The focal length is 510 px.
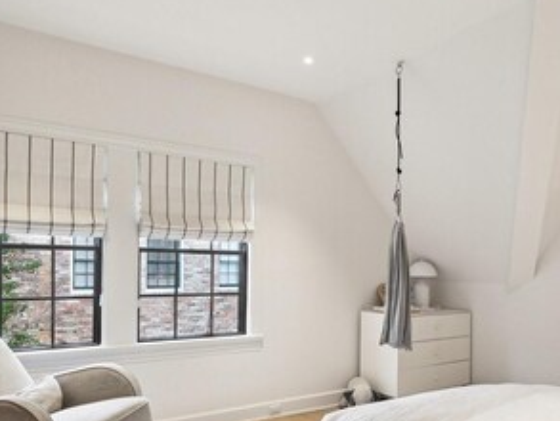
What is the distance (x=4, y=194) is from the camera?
3.44 m

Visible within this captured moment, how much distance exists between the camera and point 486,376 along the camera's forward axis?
4313 millimetres

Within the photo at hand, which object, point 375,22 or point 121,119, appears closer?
point 375,22

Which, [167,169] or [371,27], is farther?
[167,169]

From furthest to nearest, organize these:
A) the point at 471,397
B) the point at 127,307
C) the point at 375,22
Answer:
1. the point at 127,307
2. the point at 375,22
3. the point at 471,397

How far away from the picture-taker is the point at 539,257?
3884mm

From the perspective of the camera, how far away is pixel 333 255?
4.59m

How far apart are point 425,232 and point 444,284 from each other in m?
0.59

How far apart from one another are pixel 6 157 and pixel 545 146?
3413 mm

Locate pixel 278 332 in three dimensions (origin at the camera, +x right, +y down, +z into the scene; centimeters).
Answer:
(1, 103, 426)

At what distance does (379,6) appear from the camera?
297cm

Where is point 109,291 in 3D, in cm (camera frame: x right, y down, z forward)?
(-114, 58, 368)

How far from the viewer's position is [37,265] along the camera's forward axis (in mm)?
3589

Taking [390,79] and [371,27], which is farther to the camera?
[390,79]

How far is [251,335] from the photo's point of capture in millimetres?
4125

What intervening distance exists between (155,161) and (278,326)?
161 centimetres

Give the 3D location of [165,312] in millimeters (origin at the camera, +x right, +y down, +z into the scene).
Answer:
(-827, 781, 3928)

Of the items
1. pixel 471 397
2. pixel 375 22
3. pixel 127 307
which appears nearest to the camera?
pixel 471 397

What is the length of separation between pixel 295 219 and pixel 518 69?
2.14m

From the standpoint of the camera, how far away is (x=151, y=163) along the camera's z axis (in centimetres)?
392

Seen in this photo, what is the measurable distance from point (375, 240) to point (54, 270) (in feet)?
8.86

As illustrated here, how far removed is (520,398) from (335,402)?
2.37 meters

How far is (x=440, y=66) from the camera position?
3.42m
